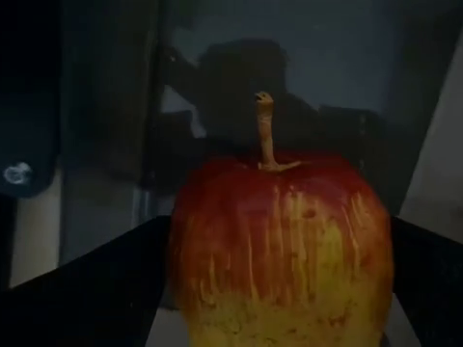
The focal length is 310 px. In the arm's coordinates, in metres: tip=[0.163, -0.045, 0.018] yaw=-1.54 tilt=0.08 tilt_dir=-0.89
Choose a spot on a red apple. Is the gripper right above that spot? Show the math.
Red apple: pixel (280, 253)
Going straight down, the gripper lands at: (279, 230)
Offset right in the picture ≈ -0.005 m
Offset up in the picture ≈ 0.009 m, ignoring height (the point only appears below the landing spot because of the viewpoint)
Picture right, in the arm's axes = (cos(yaw), sin(yaw)) = (cos(-1.54), sin(-1.54)) = (0.031, -1.000)
Picture up, in the arm's axes = (-sin(yaw), cos(yaw)) = (1.000, 0.031)
Move = offset right * picture right + offset up * picture up = -0.005 * (0.031, -1.000) + 0.009 * (1.000, 0.031) = (0.009, 0.005) m
Target = tip + move = (0.163, -0.045) + (0.009, 0.005) = (0.172, -0.040) m
Distance to move = sqrt(0.009^2 + 0.005^2) = 0.010 m
Lined up (within 0.02 m)? 0.010 < 0.02, so yes
